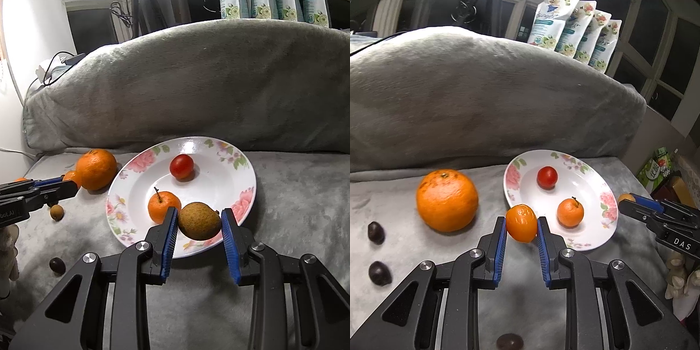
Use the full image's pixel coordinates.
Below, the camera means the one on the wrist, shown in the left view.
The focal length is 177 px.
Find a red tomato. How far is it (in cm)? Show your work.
Location: (181, 166)
Opposite edges: (172, 175), (190, 157)
Apparent span = sqrt((190 - 172)^2 + (175 - 157)^2) = 25 px
Real span: about 3.3 cm
Depth = focal length * real span / apparent span = 177 * 3.3 / 25 = 23.4 cm
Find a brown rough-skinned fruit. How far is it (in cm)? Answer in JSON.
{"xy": [199, 220], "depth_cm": 10.6}
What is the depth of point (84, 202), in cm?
24.1
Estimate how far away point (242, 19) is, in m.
0.151
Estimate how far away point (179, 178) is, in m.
0.241
